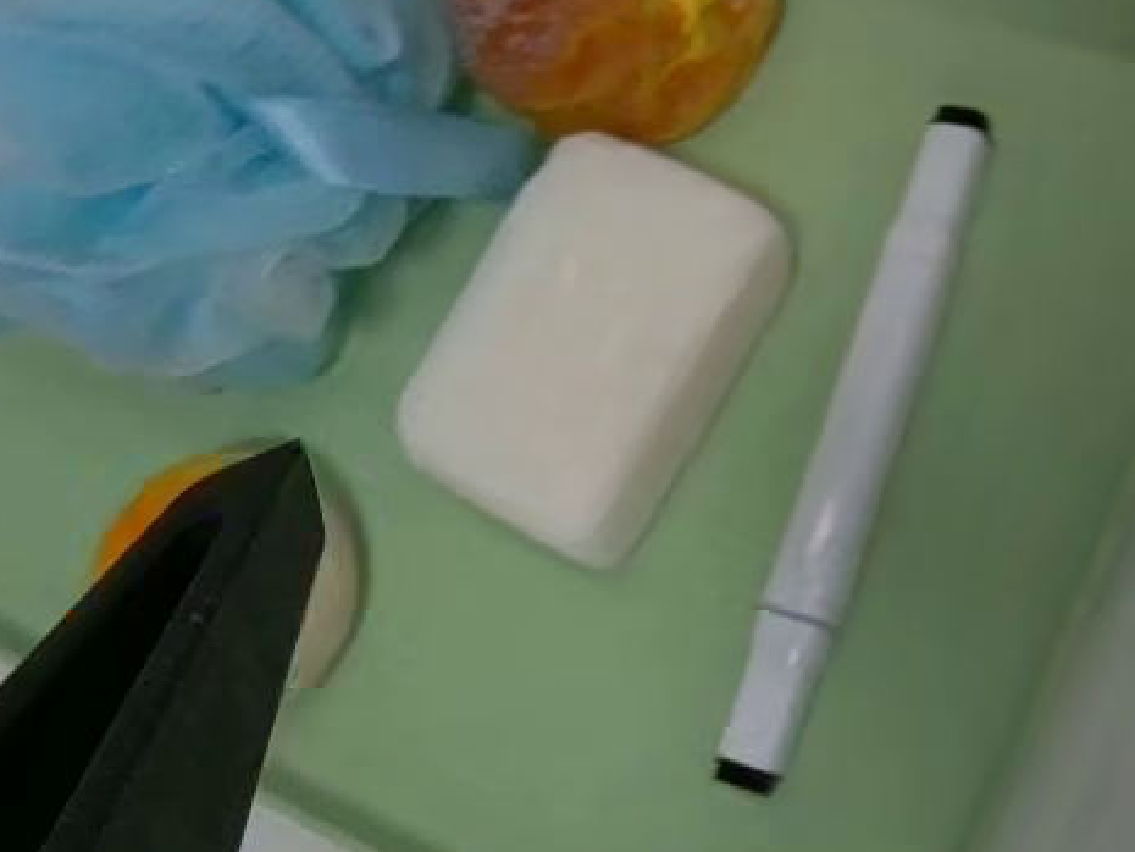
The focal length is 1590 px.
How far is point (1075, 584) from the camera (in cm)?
32.3
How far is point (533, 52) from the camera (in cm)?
34.5
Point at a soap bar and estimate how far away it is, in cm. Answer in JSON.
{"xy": [633, 274], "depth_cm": 34.1}
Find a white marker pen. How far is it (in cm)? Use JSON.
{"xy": [926, 238], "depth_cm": 33.6}
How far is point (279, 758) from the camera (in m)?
0.371
